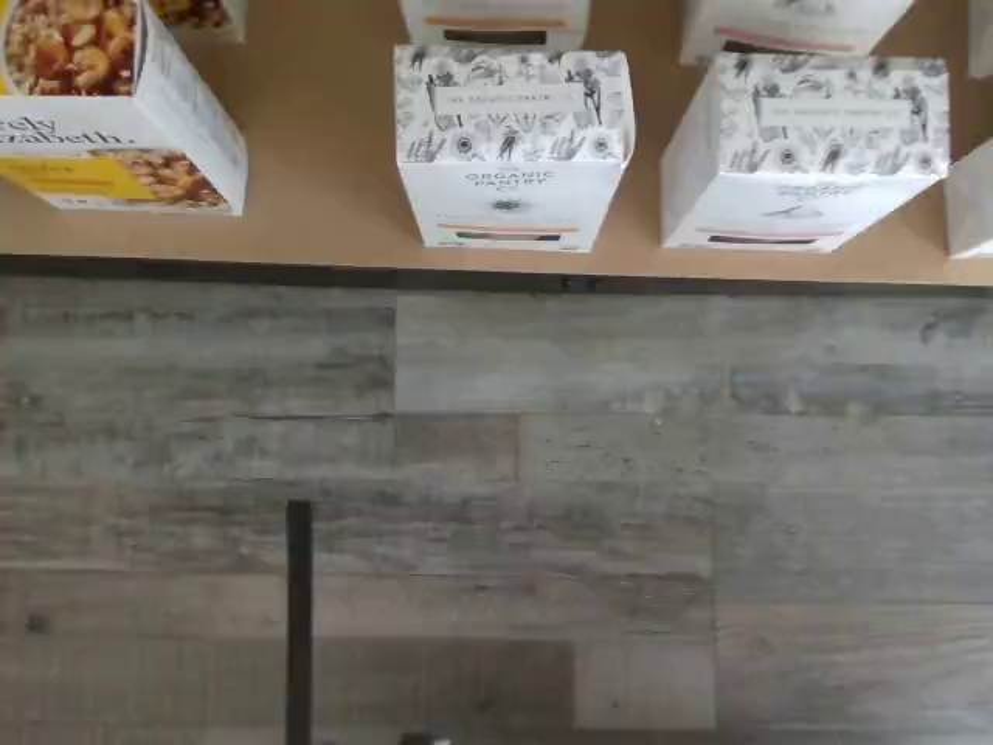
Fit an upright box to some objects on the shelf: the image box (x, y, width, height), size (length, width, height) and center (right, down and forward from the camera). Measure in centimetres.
white patterned box: [394, 47, 242, 204]; [12.4, 6.5, 19.2]; [0.9, -12.4, 57.8] cm
white patterned box: [663, 53, 287, 198]; [12.5, 6.6, 18.9]; [17.3, -12.2, 58.1] cm

